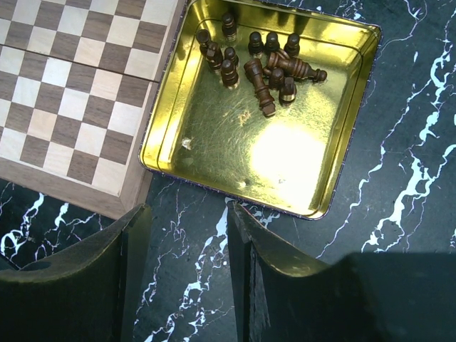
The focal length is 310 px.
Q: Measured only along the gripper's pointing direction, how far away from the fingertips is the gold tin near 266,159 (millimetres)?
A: ~124 mm
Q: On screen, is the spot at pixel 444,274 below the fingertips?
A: yes
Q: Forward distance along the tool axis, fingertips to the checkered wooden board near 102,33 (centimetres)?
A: ~24.0 cm
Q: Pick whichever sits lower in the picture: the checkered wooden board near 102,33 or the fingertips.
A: the fingertips
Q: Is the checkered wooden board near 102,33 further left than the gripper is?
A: yes
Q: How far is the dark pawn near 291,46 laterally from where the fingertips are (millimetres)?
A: 93 mm right
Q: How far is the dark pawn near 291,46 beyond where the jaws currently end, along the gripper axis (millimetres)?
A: ~192 mm
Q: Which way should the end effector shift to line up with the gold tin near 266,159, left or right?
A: right
